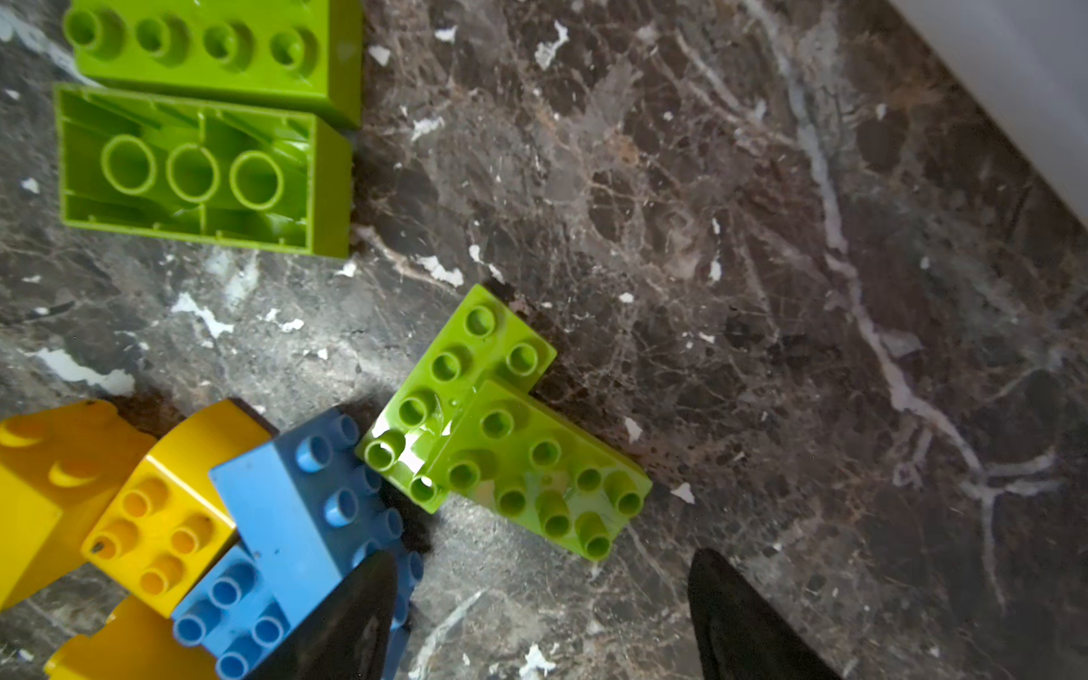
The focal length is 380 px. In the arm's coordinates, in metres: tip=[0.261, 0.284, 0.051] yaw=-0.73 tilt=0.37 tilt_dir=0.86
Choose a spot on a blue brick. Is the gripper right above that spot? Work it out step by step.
Blue brick: at (228, 617)
Going straight down, the gripper lands at: (535, 527)
Offset right in the image ≈ -0.093 m
Offset up in the image ≈ -0.027 m
Image right, in the arm's axes = (cos(yaw), sin(yaw)) = (cos(-0.73), sin(-0.73)) = (0.745, -0.667)
Image up, in the arm's axes = (-sin(yaw), cos(yaw)) = (0.667, 0.745)
Move = offset right × image right + offset up × image up = -0.093 × (0.745, -0.667) + (-0.027) × (0.667, 0.745) = (-0.087, 0.042) m
Goal = tip + move = (0.261, 0.284) + (-0.087, 0.042) = (0.174, 0.326) m
Length of the move = √((-0.087)² + 0.042²) = 0.097 m
Lined up (within 0.02 m)? 0.097 ≥ 0.02, so no
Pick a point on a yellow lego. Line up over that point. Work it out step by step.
Yellow lego: at (164, 530)
Going straight down, the gripper lands at: (535, 527)
Offset right in the image ≈ -0.110 m
Offset up in the image ≈ 0.000 m
Image right, in the arm's axes = (cos(yaw), sin(yaw)) = (cos(-0.73), sin(-0.73)) = (0.745, -0.667)
Image up, in the arm's axes = (-sin(yaw), cos(yaw)) = (0.667, 0.745)
Move = offset right × image right + offset up × image up = -0.110 × (0.745, -0.667) + 0.000 × (0.667, 0.745) = (-0.082, 0.073) m
Goal = tip + move = (0.261, 0.284) + (-0.082, 0.073) = (0.179, 0.357) m
Length of the move = √((-0.082)² + 0.073²) = 0.110 m
Already lined up (within 0.02 m)? 0.110 ≥ 0.02, so no
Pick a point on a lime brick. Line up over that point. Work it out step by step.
Lime brick: at (198, 171)
Going straight down, the gripper lands at: (535, 527)
Offset right in the image ≈ -0.090 m
Offset up in the image ≈ 0.095 m
Image right, in the arm's axes = (cos(yaw), sin(yaw)) = (cos(-0.73), sin(-0.73)) = (0.745, -0.667)
Image up, in the arm's axes = (-sin(yaw), cos(yaw)) = (0.667, 0.745)
Move = offset right × image right + offset up × image up = -0.090 × (0.745, -0.667) + 0.095 × (0.667, 0.745) = (-0.004, 0.131) m
Goal = tip + move = (0.261, 0.284) + (-0.004, 0.131) = (0.257, 0.415) m
Length of the move = √((-0.004)² + 0.131²) = 0.131 m
Already lined up (within 0.02 m)? 0.131 ≥ 0.02, so no
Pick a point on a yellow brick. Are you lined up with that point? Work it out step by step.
Yellow brick: at (134, 650)
Going straight down, the gripper lands at: (535, 527)
Offset right in the image ≈ -0.124 m
Offset up in the image ≈ -0.037 m
Image right, in the arm's axes = (cos(yaw), sin(yaw)) = (cos(-0.73), sin(-0.73)) = (0.745, -0.667)
Image up, in the arm's axes = (-sin(yaw), cos(yaw)) = (0.667, 0.745)
Move = offset right × image right + offset up × image up = -0.124 × (0.745, -0.667) + (-0.037) × (0.667, 0.745) = (-0.117, 0.055) m
Goal = tip + move = (0.261, 0.284) + (-0.117, 0.055) = (0.144, 0.339) m
Length of the move = √((-0.117)² + 0.055²) = 0.129 m
Lined up (within 0.02 m)? 0.129 ≥ 0.02, so no
